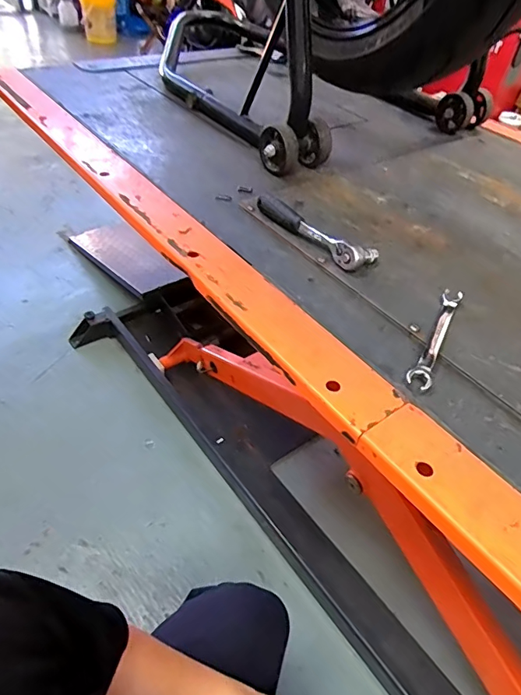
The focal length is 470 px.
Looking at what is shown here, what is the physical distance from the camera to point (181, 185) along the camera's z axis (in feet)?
2.38

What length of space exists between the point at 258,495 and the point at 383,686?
48.6 centimetres

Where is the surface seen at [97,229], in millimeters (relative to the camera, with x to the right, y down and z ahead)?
(-659, -479, 1920)

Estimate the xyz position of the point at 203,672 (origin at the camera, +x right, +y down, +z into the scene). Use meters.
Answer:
(-0.069, 0.394, 0.566)

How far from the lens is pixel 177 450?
1301 millimetres

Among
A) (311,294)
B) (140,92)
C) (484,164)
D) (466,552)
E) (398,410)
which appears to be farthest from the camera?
(140,92)

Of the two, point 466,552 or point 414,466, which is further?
point 414,466

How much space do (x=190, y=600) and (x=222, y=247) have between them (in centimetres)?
56.7

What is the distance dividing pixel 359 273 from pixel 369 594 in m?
0.81

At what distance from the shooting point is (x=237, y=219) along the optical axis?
2.198 feet

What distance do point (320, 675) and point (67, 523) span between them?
27.35 inches

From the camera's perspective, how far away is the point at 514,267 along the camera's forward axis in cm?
62.9

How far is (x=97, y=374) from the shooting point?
4.656 feet

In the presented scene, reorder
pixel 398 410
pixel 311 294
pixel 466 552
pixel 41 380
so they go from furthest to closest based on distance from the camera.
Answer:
pixel 41 380, pixel 311 294, pixel 398 410, pixel 466 552

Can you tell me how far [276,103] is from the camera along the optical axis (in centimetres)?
87.8

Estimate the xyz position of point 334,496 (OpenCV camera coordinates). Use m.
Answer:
(0.177, 0.359, 1.127)

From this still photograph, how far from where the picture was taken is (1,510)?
47.90 inches

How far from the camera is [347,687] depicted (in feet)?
3.04

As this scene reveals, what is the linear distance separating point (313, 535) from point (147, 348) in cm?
78.8

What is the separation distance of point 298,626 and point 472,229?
0.85 metres

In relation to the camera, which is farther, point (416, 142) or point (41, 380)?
point (41, 380)

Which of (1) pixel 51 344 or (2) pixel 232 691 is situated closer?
(2) pixel 232 691

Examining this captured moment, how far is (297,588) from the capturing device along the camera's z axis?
108.1 cm
